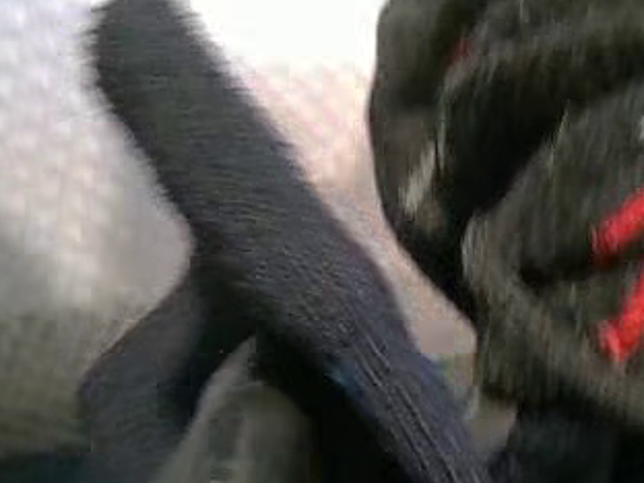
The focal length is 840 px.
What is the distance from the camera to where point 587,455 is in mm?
73

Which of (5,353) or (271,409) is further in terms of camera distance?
(5,353)

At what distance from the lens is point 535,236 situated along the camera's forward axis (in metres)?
0.08

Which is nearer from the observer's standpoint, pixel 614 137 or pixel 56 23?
pixel 614 137

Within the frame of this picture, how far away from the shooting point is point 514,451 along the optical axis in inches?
2.93

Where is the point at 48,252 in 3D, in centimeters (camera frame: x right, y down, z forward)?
(-7.9, 0.4, 26.5)

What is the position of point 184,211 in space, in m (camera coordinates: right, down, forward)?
(-0.013, -0.003, 0.084)

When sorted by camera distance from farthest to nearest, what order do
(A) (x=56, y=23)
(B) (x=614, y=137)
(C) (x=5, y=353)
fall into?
1. (C) (x=5, y=353)
2. (A) (x=56, y=23)
3. (B) (x=614, y=137)

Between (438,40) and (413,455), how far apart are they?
0.168 ft

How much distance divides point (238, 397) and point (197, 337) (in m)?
0.04

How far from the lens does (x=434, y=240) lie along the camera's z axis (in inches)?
3.81

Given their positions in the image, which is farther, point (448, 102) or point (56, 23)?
point (56, 23)

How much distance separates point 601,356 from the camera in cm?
7.1

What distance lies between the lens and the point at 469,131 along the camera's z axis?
0.292 ft

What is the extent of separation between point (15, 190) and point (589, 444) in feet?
0.68

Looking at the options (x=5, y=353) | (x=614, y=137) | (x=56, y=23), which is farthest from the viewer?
(x=5, y=353)

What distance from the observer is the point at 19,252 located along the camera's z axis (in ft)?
0.85

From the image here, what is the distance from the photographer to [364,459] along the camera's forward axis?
0.243 ft

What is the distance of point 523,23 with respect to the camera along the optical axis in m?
0.09

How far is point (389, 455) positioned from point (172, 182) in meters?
0.03

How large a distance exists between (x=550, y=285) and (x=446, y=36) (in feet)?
0.12

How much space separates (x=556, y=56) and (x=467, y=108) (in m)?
0.01

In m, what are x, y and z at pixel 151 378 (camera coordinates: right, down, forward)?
(-0.023, 0.019, 0.120)
